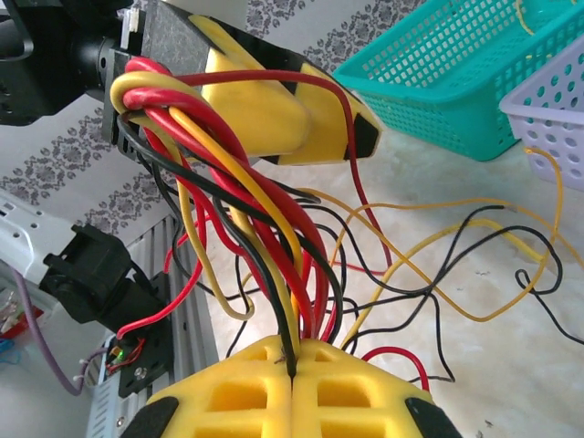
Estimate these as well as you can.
how far is point column 564, row 181 from point column 314, row 369 in real life Around 30.7 centimeters, point to point.
how far is it point column 253, row 353 to point column 443, row 289 About 24.3 centimeters apart.
Of point column 461, row 36 and point column 314, row 369, is the latter farther from the camera? no
If you stretched a string from point column 461, row 36 straight to point column 386, row 216, how long would it be? Approximately 31.7 centimeters.
How far from the camera would you say point column 443, row 289 is? That's 28.6 centimeters.
Checking: how far is point column 254, row 397 from my camera right now? Somewhere near 7.2 centimeters.
Of the two, point column 386, row 216 and point column 564, row 181, which is closest to the camera? It looks like point column 564, row 181 is nearer.
